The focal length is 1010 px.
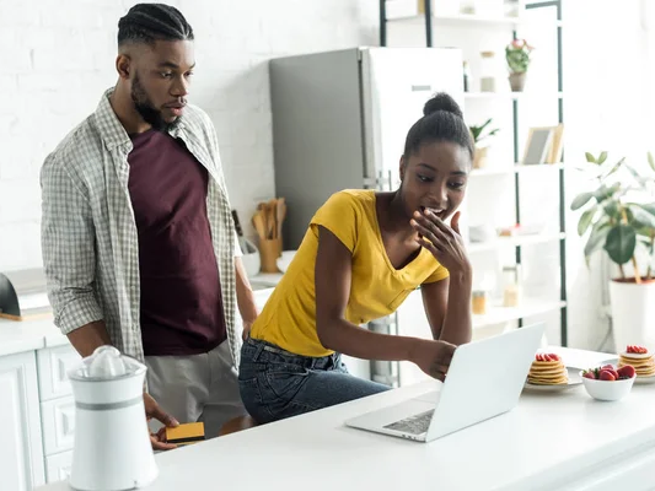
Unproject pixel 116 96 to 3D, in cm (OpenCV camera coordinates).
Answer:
(-50, -35, 239)

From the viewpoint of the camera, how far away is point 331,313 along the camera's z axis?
7.04 feet

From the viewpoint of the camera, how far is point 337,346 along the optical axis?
2.15 m

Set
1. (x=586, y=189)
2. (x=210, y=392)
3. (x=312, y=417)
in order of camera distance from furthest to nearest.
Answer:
(x=586, y=189)
(x=210, y=392)
(x=312, y=417)

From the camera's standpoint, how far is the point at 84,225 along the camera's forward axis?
2308 millimetres

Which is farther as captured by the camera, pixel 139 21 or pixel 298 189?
pixel 298 189

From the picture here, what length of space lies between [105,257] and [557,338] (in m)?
3.88

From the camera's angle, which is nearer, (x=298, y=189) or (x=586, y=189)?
(x=298, y=189)

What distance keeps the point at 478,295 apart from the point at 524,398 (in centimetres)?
273

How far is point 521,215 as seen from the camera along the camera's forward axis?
5.61 metres

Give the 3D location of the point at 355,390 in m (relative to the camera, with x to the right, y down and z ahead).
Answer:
(0.06, 0.32, 2.23)

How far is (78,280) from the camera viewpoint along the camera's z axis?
7.63ft

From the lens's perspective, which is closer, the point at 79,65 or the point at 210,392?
the point at 210,392

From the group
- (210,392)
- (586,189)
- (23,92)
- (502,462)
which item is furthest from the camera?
(586,189)

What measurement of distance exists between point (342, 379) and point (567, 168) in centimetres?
373

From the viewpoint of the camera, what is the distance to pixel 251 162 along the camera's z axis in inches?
171

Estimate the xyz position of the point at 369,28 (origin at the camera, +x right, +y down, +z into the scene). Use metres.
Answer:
(0.20, -1.01, 4.70)

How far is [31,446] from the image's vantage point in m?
3.08

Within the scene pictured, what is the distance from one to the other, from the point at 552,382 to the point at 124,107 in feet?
3.81

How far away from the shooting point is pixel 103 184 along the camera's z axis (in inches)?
91.1

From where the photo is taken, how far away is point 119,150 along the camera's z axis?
7.67 ft

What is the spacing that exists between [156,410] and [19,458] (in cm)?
102

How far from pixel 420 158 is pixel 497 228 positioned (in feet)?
10.6
